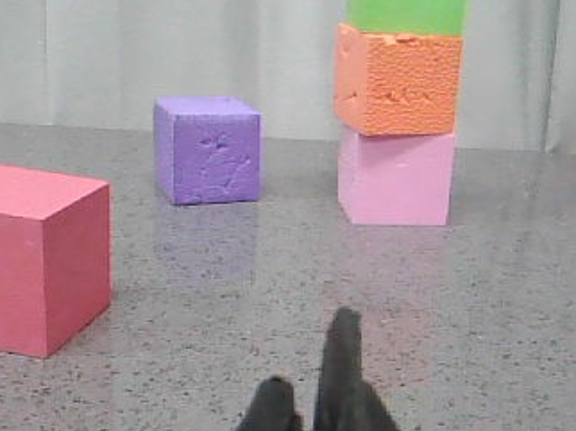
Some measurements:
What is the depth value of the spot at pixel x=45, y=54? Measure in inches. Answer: approx. 30.3 in
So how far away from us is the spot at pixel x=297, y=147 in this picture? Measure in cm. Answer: approx. 75.9 cm
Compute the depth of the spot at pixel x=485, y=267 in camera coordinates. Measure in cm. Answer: approx. 49.0 cm
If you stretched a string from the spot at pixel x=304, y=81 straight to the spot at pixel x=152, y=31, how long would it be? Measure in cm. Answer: approx. 13.7 cm
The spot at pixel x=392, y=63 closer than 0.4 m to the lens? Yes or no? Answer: no
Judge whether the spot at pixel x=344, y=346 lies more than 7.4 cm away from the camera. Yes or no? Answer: yes
